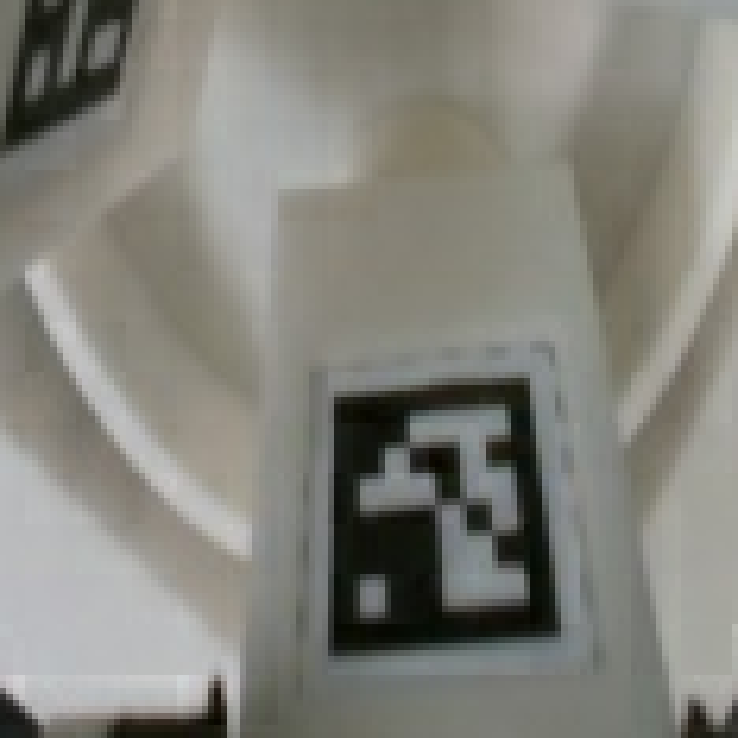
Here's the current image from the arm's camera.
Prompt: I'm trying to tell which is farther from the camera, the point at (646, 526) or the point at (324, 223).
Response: point at (646, 526)

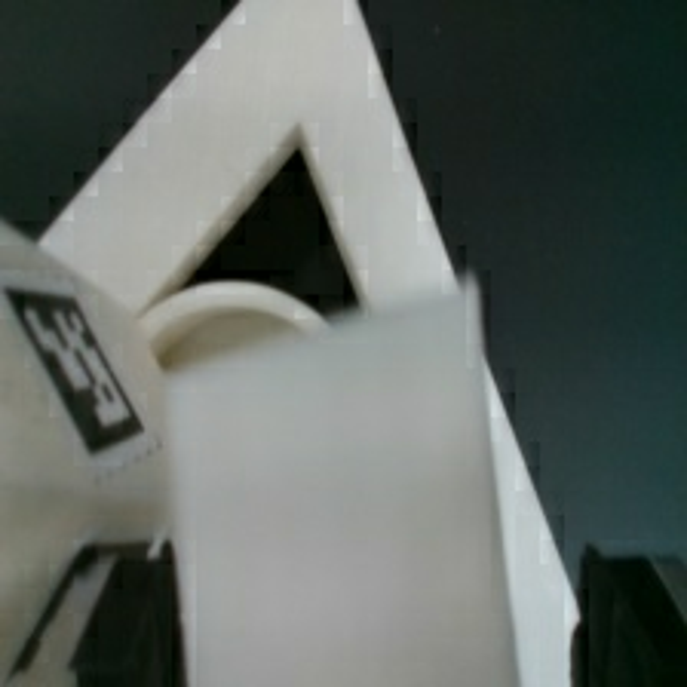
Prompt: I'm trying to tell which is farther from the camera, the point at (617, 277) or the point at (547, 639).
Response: point at (617, 277)

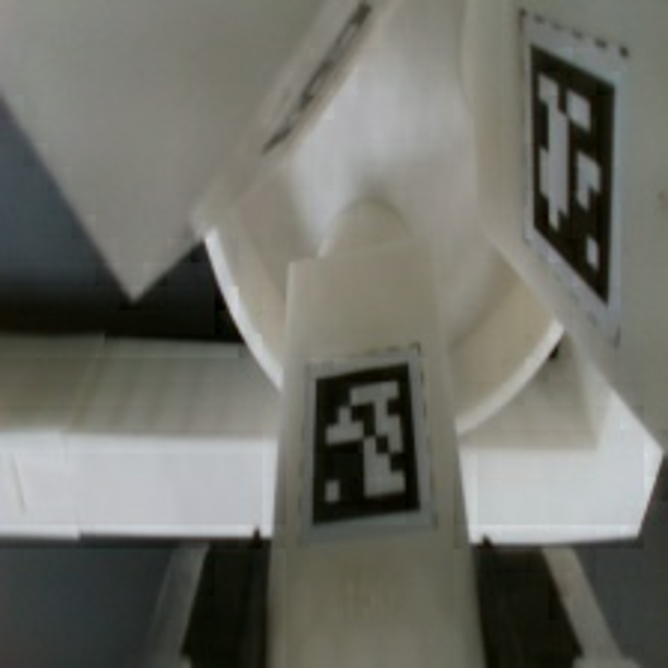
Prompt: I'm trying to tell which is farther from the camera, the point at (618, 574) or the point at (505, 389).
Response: point at (618, 574)

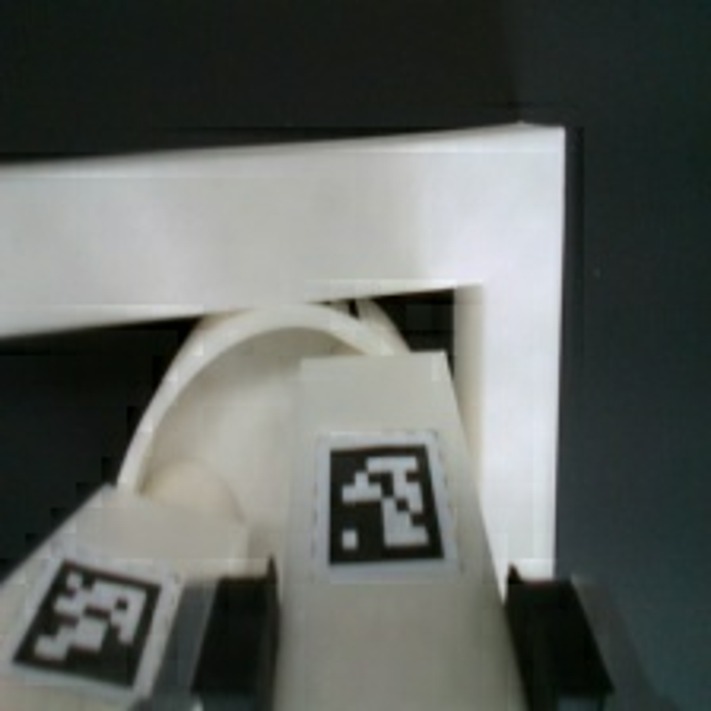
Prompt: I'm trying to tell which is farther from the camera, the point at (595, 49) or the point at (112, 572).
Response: point at (595, 49)

